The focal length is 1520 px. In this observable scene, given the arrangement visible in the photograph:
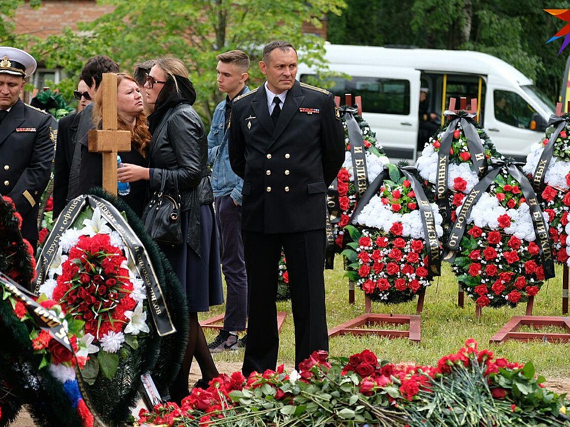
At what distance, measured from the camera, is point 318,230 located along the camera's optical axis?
8.55 meters

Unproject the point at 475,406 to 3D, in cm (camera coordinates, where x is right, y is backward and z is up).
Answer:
(68, -540, -69)

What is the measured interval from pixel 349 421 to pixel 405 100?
921 inches

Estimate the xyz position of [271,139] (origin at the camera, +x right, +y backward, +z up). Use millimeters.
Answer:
(-73, -8505, 417)

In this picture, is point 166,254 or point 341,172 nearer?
point 166,254

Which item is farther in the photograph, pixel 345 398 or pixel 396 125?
pixel 396 125

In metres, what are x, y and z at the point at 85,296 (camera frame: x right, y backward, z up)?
(-0.89, -6.79, -0.37)

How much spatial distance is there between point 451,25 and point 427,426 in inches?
1306

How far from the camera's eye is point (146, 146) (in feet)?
27.0

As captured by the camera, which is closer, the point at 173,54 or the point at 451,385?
the point at 451,385

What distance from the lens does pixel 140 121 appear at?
8.24 meters

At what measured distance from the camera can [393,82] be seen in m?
28.6

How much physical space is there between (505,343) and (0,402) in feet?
18.4

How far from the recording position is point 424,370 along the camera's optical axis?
5.99 metres

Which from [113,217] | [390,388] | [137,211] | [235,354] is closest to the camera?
[390,388]

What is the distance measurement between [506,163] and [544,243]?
2.68ft

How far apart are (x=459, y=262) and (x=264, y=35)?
498 inches

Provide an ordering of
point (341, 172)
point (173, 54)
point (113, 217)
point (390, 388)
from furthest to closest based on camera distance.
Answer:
1. point (173, 54)
2. point (341, 172)
3. point (113, 217)
4. point (390, 388)

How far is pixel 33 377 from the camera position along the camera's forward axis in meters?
6.15

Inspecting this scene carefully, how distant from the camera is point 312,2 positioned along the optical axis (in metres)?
24.0

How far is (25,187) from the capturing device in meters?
10.1

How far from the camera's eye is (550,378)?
9.48 metres

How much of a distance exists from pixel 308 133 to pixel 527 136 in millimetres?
19495
